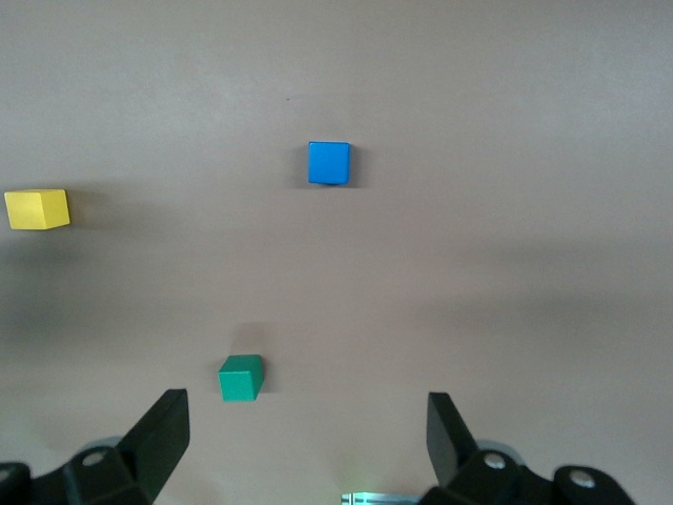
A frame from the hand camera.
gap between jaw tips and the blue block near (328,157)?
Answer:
377 mm.
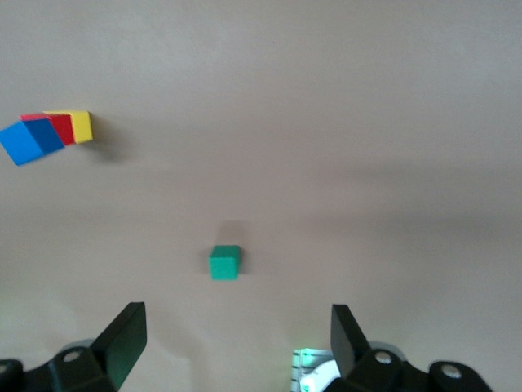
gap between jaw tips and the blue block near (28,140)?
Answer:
439 mm.
